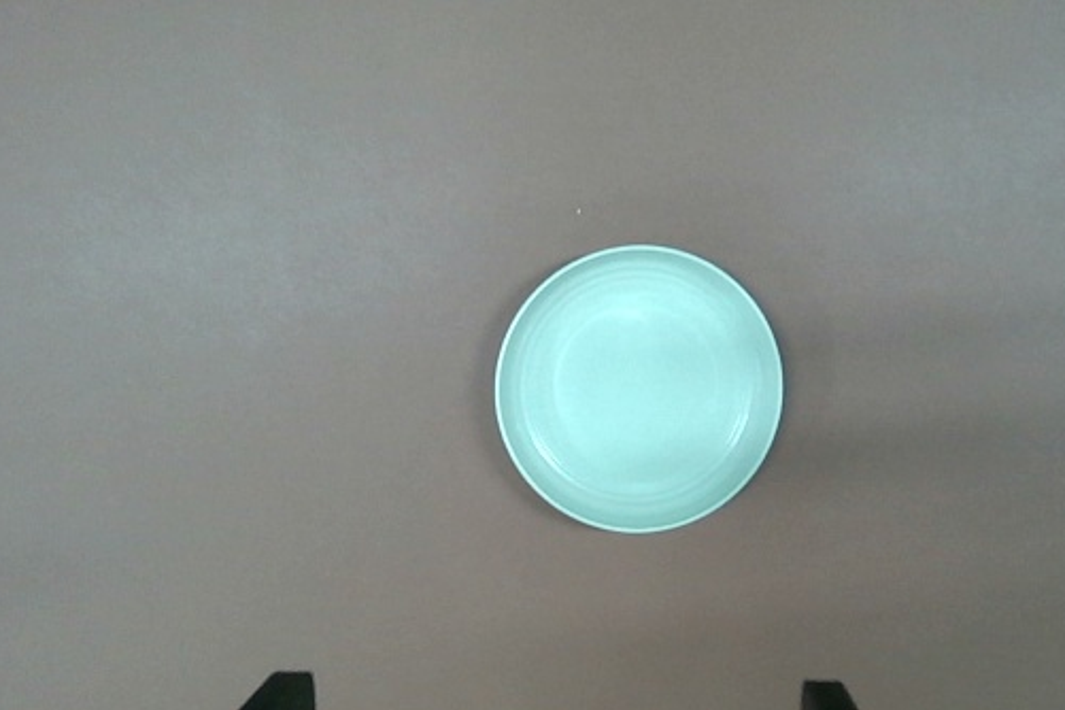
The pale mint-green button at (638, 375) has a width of 18.0 centimeters.
